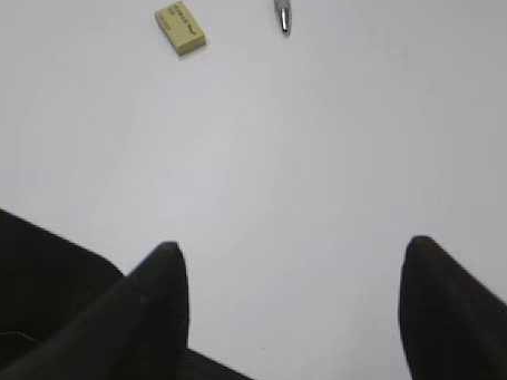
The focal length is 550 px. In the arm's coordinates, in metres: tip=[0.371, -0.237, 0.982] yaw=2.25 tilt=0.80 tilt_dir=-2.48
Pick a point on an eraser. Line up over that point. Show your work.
Eraser: at (185, 36)
Where the gripper would land: (285, 343)
Gap right in the picture ≈ -0.066 m
Gap up in the picture ≈ 0.192 m
Picture right, in the arm's axes = (cos(yaw), sin(yaw)) = (cos(2.25), sin(2.25)) = (-0.628, 0.778)
Picture up, in the arm's axes = (-sin(yaw), cos(yaw)) = (-0.778, -0.628)
Move = gap right * picture right + gap up * picture up = -0.066 * (-0.628, 0.778) + 0.192 * (-0.778, -0.628) = (-0.108, -0.172) m
New position = tip + move = (0.371, -0.237) + (-0.108, -0.172) = (0.263, -0.409) m
Distance to move = sqrt((-0.108)^2 + (-0.172)^2) = 0.203 m
Lined up before moving (within 0.02 m)? 0.203 >= 0.02, so no
